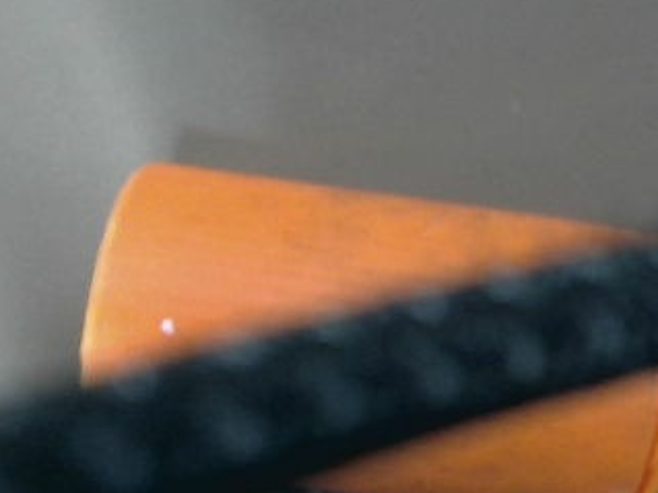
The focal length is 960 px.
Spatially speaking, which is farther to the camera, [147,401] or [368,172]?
[368,172]

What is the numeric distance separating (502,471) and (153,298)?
53 millimetres

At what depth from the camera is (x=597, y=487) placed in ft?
0.43

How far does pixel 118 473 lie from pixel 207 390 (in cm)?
2.4

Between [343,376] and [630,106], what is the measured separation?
0.08 metres

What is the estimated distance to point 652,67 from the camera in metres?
0.17

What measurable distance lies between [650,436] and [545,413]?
0.048 ft

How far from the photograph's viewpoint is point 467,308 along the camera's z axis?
0.420 ft

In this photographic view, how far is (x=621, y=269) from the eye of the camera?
140 mm

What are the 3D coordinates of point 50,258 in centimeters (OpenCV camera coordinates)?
(-4.9, 0.2, 17.4)

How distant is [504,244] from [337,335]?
0.089 feet

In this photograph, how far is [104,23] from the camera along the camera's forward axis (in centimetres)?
17.0

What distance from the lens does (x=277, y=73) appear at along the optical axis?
170 mm

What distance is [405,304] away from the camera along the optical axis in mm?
128

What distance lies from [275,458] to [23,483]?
0.152 ft

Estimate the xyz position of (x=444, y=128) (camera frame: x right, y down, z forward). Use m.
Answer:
(0.021, -0.021, 0.169)

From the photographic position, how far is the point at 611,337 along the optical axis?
132 mm

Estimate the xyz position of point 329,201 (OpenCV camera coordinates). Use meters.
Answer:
(0.000, -0.007, 0.139)

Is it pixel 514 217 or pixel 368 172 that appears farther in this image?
pixel 368 172

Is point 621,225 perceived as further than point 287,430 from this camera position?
Yes

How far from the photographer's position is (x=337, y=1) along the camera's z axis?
0.551 ft
